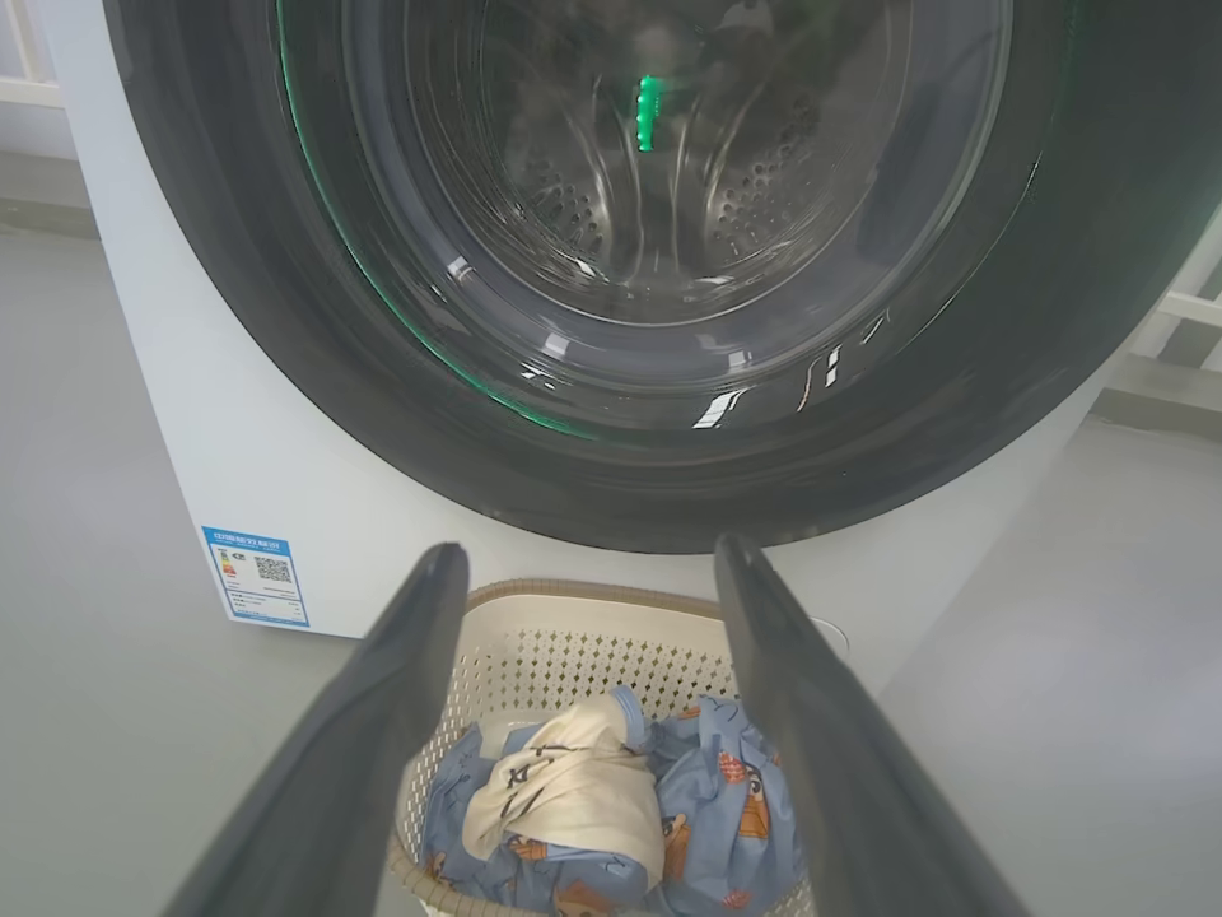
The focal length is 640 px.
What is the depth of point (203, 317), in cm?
35.7
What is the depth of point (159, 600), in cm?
56.0
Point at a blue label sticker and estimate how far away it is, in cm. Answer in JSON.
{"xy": [257, 575], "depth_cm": 49.3}
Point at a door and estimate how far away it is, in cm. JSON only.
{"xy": [1067, 320], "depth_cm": 28.8}
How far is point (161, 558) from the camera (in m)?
0.593
